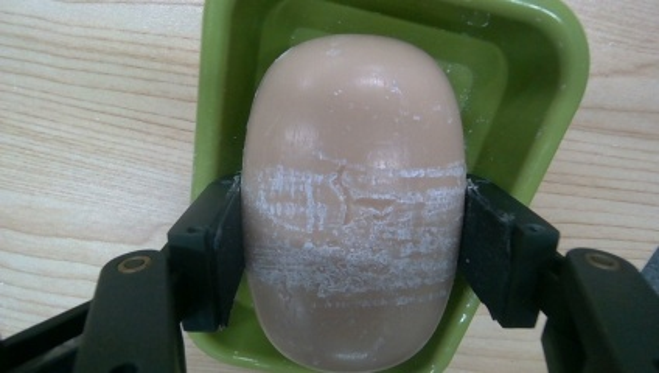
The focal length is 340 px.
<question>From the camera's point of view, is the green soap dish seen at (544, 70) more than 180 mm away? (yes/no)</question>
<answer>no</answer>
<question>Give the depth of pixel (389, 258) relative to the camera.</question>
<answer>About 70 mm from the camera.</answer>
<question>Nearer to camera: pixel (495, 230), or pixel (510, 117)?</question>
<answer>I'd say pixel (495, 230).</answer>
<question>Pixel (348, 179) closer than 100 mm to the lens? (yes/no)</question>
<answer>yes</answer>
